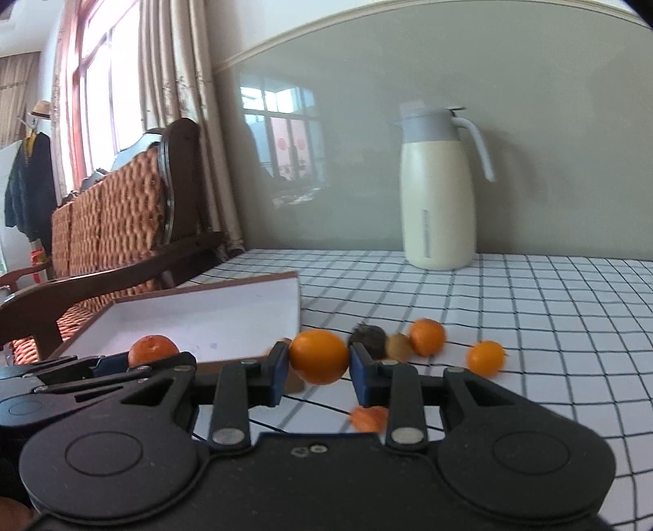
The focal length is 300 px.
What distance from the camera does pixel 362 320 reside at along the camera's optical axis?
0.379 m

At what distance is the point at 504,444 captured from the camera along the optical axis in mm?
48

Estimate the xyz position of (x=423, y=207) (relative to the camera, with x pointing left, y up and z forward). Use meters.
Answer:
(-0.167, 0.114, 0.463)

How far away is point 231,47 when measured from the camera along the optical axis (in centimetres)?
67.3

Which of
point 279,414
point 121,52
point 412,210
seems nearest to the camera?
point 279,414

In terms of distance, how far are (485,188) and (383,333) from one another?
1.338 ft

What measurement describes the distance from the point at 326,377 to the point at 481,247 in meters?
0.551

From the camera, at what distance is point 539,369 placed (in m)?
0.224

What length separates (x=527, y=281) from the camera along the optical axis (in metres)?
0.393

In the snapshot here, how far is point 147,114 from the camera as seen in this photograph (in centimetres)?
77.6

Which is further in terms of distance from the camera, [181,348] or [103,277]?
[103,277]

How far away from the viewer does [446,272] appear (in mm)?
480

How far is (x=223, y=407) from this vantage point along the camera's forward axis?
0.066m

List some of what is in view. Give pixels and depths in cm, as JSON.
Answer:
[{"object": "orange", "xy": [319, 355], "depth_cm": 12.5}]

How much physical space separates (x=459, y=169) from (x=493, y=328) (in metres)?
0.266

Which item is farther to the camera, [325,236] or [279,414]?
[325,236]

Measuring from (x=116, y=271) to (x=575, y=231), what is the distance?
3.067 feet

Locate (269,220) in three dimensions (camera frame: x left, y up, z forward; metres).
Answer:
(0.136, 0.154, 0.798)
